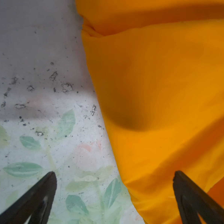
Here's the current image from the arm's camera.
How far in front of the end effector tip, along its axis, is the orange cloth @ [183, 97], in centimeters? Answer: about 3.7 cm
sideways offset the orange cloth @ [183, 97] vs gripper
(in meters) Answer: right: 0.058 m
